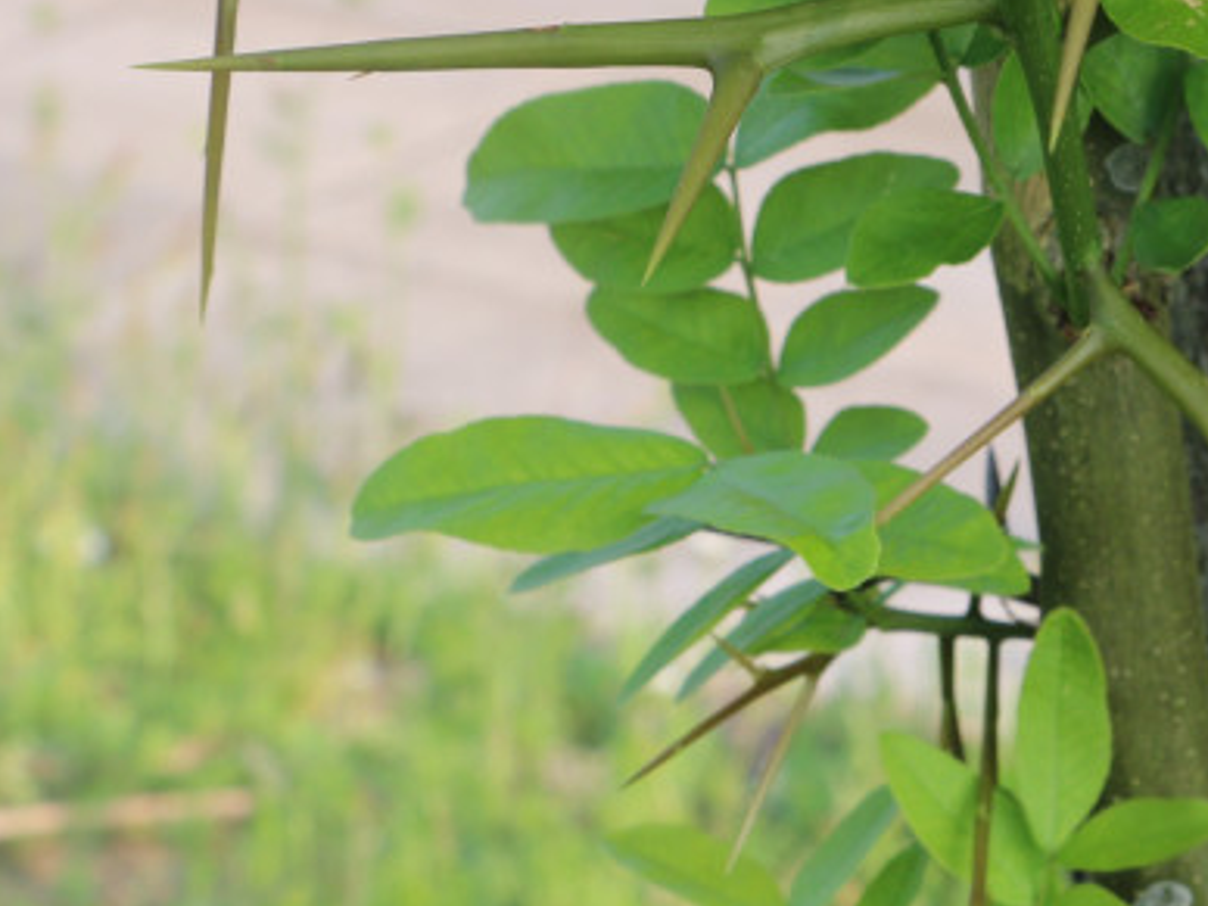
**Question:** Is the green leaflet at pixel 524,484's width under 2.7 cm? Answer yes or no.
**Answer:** yes

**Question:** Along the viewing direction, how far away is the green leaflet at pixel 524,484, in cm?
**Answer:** 34.7

